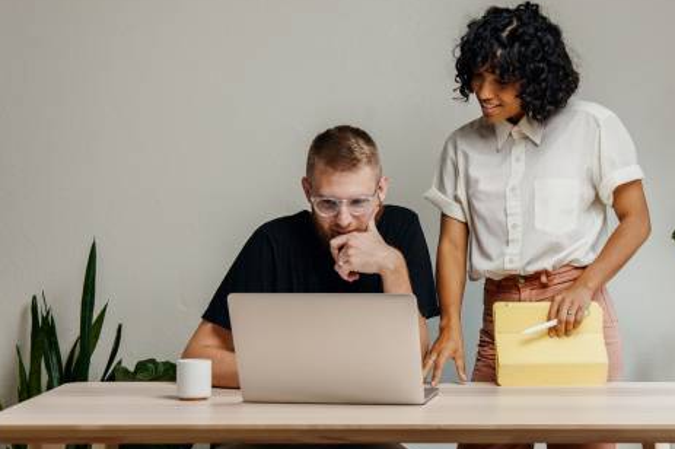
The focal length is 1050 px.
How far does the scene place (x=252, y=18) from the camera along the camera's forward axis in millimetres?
3543

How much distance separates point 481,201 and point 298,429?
3.58ft

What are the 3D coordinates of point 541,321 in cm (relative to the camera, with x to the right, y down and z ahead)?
(48, 23, 245)

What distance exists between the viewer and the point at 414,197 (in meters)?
3.52

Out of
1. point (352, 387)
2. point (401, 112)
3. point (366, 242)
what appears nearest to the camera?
point (352, 387)

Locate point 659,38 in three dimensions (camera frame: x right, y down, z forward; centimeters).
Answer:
(109, -63, 351)

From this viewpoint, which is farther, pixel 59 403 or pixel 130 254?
pixel 130 254

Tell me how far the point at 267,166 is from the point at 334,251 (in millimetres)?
1087

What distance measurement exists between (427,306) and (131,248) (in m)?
1.27

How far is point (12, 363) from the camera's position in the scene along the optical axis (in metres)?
3.55

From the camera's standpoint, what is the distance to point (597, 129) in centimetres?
277

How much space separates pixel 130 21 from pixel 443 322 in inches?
62.7

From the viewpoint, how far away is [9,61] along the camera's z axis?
3.55 m

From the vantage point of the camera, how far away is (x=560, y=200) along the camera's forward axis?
109 inches

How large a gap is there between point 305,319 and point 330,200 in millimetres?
461

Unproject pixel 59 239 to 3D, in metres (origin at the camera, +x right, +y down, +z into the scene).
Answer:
(-0.93, 0.05, 3.55)

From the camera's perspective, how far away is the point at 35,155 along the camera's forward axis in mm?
3554

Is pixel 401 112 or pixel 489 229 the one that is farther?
pixel 401 112

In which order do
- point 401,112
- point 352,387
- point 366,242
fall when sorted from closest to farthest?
point 352,387
point 366,242
point 401,112

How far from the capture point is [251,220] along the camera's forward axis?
3543mm

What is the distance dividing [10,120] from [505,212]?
1.74m

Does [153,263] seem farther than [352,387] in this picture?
Yes

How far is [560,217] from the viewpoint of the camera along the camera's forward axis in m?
2.77
